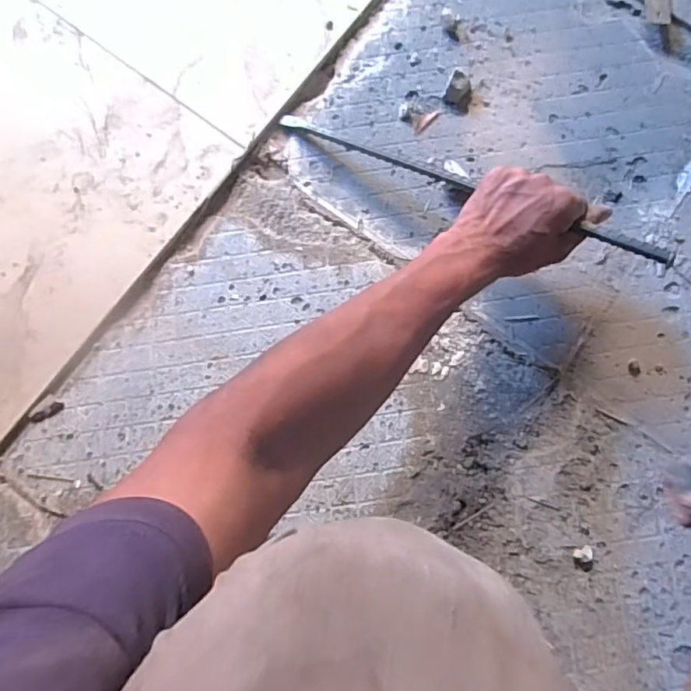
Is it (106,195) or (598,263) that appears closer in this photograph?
(598,263)

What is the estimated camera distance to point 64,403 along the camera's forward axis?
57.7 centimetres

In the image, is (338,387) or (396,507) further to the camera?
(396,507)

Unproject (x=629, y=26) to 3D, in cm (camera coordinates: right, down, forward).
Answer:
(31.1, -34.7, 55.1)

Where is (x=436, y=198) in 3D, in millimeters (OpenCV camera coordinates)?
(98, -153, 556)

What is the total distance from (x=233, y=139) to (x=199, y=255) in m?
0.126

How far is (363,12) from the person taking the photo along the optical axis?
584mm

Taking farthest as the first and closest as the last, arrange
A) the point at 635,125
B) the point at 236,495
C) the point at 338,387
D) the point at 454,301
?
the point at 635,125
the point at 454,301
the point at 338,387
the point at 236,495

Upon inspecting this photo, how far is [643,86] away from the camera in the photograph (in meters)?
0.541

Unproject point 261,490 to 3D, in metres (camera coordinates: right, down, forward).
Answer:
(-0.039, 0.071, 0.281)

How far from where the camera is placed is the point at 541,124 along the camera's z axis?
21.71 inches

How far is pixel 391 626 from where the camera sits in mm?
132

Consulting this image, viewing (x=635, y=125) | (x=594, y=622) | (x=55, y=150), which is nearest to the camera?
(x=594, y=622)

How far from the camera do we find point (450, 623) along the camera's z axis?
0.447ft

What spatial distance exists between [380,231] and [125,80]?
12.43 inches

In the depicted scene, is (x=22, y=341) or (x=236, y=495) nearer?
(x=236, y=495)

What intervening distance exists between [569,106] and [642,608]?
0.501 metres

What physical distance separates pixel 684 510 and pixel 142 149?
585 mm

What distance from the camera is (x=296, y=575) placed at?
0.140 meters

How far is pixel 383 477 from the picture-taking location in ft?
1.733

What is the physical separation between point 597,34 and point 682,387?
1.270ft

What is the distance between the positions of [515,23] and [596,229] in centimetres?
28.9

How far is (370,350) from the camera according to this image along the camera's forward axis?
34.5cm
